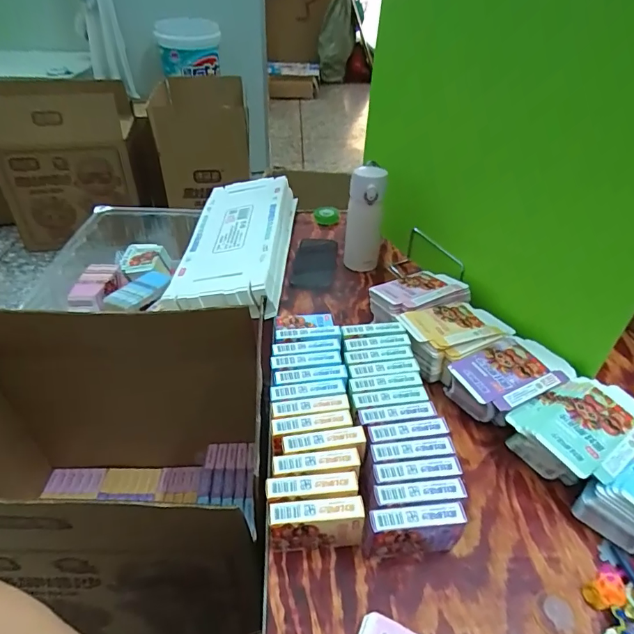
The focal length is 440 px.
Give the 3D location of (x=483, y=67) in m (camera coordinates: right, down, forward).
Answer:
(0.305, -0.459, 0.815)

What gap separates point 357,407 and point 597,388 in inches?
11.61

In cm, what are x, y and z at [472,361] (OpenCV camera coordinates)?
(20.9, 6.0, 59.7)

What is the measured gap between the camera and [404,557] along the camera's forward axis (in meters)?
0.46

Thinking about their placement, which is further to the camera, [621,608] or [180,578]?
[180,578]

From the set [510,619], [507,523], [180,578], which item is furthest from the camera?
[180,578]

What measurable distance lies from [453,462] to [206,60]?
1.82 m

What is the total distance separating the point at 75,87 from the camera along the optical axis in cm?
174.2

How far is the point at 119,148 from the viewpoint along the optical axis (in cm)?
175.8

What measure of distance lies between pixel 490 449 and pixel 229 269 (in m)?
0.51

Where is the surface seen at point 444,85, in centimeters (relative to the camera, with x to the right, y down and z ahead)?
(23.3, -42.5, 81.4)

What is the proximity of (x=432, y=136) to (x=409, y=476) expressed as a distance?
28.41 inches

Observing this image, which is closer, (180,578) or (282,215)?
(180,578)

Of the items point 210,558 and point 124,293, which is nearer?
point 210,558

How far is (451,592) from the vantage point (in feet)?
1.43

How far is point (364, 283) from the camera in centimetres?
82.4

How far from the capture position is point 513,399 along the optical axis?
1.813 feet

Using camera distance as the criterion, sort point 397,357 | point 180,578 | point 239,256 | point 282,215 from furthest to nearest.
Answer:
point 282,215, point 239,256, point 180,578, point 397,357

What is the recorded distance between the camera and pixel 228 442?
1022 millimetres

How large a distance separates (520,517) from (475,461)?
7.6 centimetres

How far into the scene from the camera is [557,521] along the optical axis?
493 mm

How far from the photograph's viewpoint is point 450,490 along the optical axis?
44.6 cm

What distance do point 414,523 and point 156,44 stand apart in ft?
7.38
